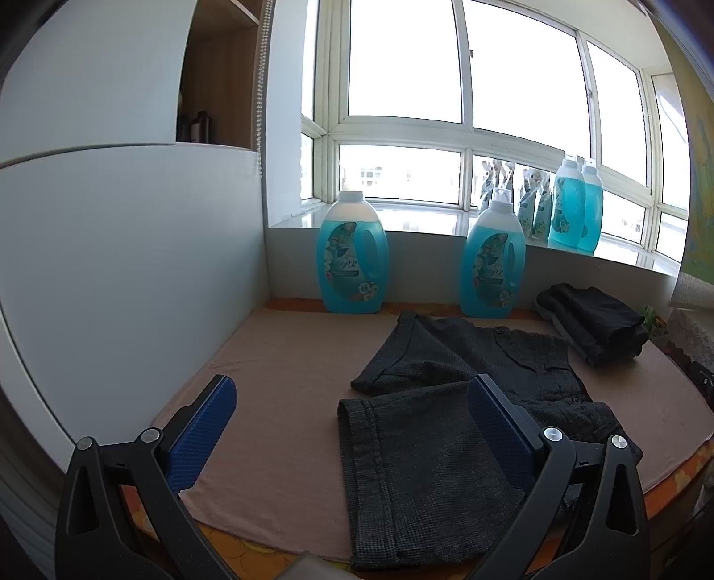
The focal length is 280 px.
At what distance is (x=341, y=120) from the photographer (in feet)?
3.29

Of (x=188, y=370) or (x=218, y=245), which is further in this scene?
(x=218, y=245)

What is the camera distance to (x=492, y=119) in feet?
3.19

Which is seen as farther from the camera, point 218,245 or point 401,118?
point 401,118

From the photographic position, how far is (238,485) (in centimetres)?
21.9

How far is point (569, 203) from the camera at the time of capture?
0.57 m

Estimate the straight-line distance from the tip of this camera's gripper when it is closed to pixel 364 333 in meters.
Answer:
0.39

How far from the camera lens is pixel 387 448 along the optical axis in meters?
0.25

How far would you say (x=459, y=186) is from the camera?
114.6 cm

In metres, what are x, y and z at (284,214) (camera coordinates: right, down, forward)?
(-0.176, -0.212, 0.682)

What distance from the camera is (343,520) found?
19.3cm

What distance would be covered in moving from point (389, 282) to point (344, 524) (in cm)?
50.8

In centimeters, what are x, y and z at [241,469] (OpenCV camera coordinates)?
(-12.1, 18.9, 23.8)

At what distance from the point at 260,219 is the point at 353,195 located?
215 millimetres

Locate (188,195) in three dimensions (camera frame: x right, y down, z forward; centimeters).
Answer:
(-23.7, -14.5, 33.0)

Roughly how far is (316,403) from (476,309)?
0.41 metres

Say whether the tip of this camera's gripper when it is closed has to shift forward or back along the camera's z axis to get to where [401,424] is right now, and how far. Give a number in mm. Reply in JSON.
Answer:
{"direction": "forward", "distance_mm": 138}

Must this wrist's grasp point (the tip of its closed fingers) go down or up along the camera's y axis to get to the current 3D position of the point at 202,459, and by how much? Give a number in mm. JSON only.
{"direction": "down", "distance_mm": 20}

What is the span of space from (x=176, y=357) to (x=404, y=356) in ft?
1.12

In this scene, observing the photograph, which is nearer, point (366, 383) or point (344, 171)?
point (366, 383)

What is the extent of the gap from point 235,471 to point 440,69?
4.819 feet

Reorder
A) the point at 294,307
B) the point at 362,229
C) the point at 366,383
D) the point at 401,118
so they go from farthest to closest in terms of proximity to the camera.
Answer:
the point at 401,118, the point at 294,307, the point at 362,229, the point at 366,383

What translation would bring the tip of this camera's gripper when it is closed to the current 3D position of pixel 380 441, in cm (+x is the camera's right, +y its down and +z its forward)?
(2.9, 11.6, 12.7)

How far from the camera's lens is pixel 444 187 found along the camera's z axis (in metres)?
1.16

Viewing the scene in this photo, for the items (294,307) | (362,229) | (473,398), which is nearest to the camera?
(473,398)

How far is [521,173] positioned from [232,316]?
0.81 meters

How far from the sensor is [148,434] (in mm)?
60
